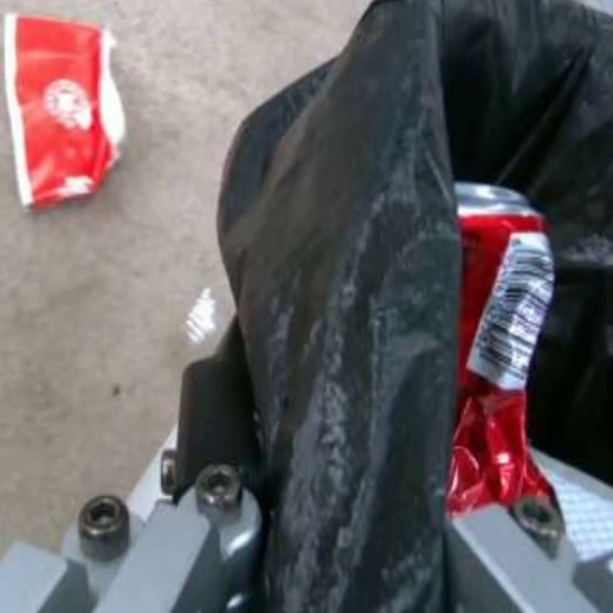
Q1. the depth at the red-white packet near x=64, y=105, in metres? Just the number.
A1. 0.512

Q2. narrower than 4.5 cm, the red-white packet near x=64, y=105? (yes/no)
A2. no

